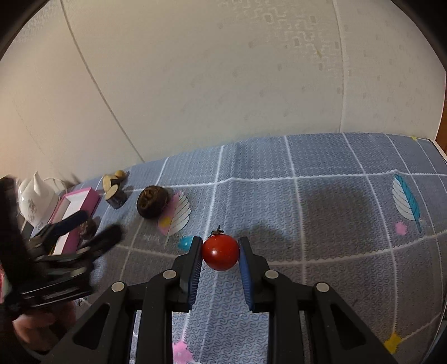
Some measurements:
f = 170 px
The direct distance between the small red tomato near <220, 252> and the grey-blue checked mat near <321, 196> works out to 14.0 centimetres.
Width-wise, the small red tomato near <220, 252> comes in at 2.6 centimetres.
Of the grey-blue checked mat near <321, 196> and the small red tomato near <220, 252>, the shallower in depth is the small red tomato.
